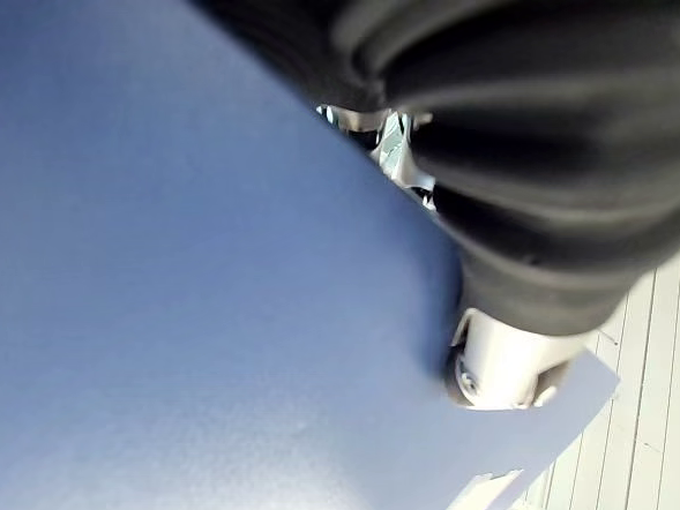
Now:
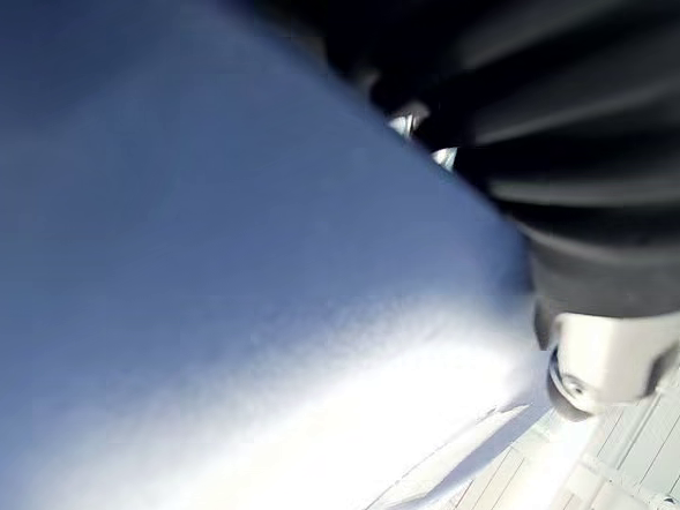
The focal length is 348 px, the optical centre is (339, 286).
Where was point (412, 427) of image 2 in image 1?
out of view
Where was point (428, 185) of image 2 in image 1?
moved
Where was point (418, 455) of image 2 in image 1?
out of view
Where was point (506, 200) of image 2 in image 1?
on the gripper
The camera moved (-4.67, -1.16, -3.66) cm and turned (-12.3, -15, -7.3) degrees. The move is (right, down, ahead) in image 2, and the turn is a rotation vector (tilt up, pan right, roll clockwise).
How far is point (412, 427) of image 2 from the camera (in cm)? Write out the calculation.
In image 1: out of view, so can't triangulate
Estimated depth ≈ 10.2 cm
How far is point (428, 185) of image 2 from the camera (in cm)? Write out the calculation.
In image 1: it moved, so can't triangulate
Estimated depth ≈ 5.5 cm
